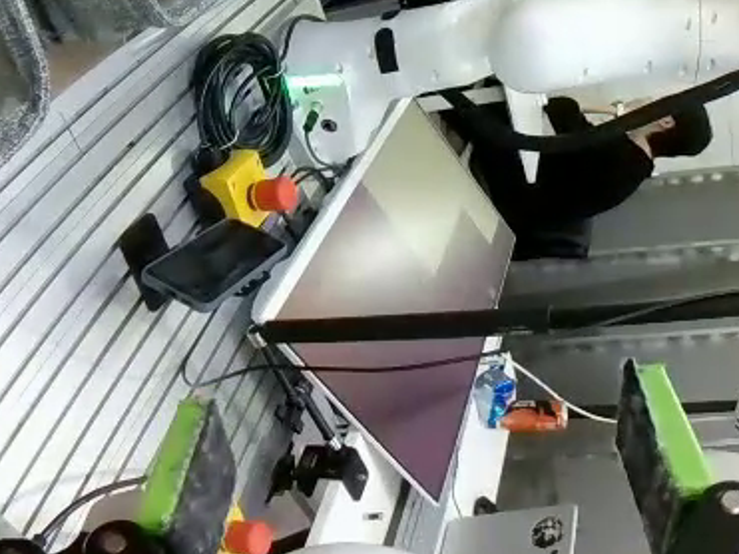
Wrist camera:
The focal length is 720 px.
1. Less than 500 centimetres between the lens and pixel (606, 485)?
yes
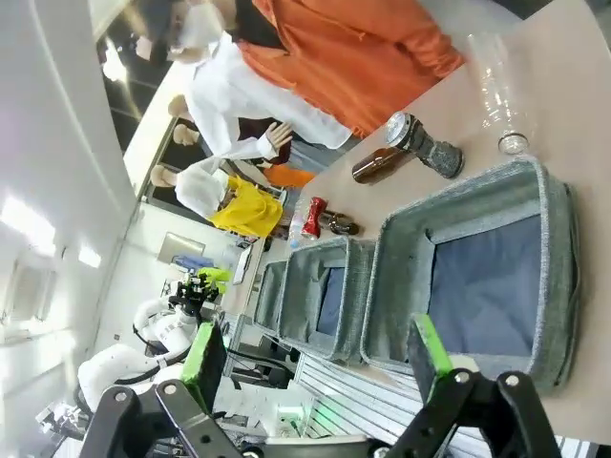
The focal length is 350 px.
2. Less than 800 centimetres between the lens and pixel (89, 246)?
yes
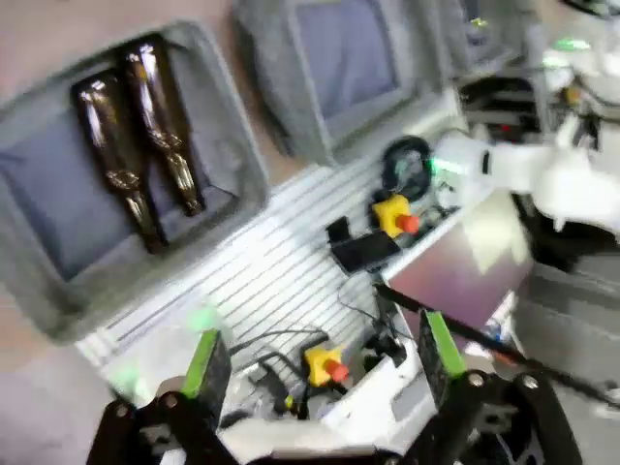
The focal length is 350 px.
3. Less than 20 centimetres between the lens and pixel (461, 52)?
no
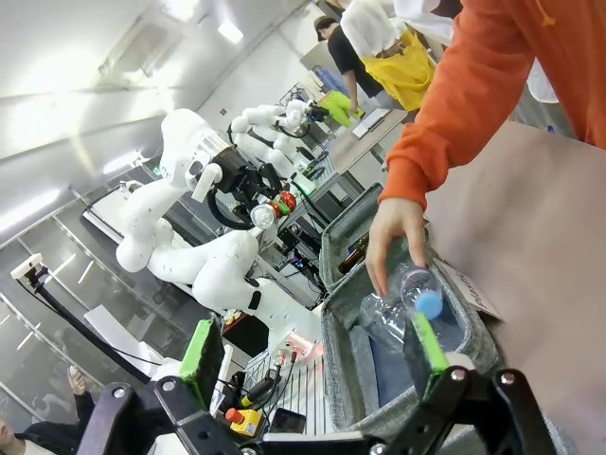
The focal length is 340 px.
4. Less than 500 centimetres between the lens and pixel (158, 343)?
yes
